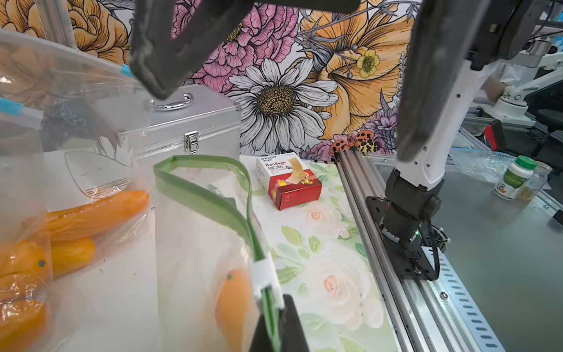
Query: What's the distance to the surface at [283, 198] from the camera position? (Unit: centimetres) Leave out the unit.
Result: 55.8
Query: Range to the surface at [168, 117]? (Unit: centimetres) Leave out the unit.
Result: 48.4
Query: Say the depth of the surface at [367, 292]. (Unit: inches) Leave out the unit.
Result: 17.6
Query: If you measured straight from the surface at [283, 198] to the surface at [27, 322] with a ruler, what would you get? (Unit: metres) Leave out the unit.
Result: 0.399
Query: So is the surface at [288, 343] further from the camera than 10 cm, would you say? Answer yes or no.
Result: No
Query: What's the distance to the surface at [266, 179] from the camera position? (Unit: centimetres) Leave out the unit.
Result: 60.5
